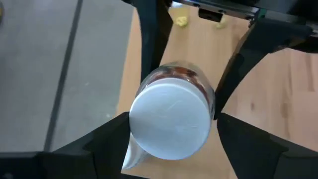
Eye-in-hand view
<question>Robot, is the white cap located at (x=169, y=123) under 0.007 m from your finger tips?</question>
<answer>nope</answer>
